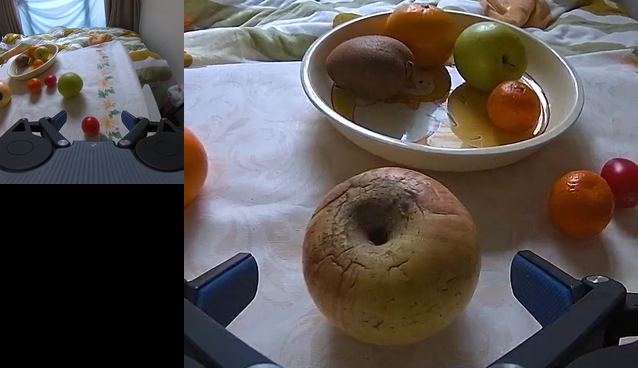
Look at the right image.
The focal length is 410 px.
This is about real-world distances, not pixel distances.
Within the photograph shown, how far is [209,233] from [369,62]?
5.76 inches

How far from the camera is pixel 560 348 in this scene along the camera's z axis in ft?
0.234

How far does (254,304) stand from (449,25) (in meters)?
0.240

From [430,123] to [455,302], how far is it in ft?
0.506

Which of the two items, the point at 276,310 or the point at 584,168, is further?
the point at 584,168

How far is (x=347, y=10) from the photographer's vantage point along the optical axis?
87.0cm

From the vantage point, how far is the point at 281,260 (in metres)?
0.198

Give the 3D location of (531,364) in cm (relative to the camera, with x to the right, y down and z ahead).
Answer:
(2.2, 3.3, 6.7)

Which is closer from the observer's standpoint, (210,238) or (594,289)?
(594,289)

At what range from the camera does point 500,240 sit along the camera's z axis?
21.4cm

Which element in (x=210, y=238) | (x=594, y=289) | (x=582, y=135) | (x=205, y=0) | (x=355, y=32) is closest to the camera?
(x=594, y=289)

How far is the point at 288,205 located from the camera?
222 millimetres

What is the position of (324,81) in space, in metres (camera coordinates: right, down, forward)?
(-0.059, -0.071, 0.274)

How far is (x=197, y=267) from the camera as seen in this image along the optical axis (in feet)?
0.622

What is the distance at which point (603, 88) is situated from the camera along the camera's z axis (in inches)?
13.02

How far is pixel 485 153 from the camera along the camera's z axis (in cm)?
21.1

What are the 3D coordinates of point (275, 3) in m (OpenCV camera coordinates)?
(-0.293, -0.393, 0.798)

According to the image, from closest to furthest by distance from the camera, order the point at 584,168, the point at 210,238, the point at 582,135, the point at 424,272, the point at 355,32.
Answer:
the point at 424,272 → the point at 210,238 → the point at 584,168 → the point at 582,135 → the point at 355,32

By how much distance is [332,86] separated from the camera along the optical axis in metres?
0.279

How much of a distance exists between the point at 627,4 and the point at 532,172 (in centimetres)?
124.9

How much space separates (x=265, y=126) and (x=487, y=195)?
6.15 inches

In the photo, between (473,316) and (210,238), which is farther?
(210,238)
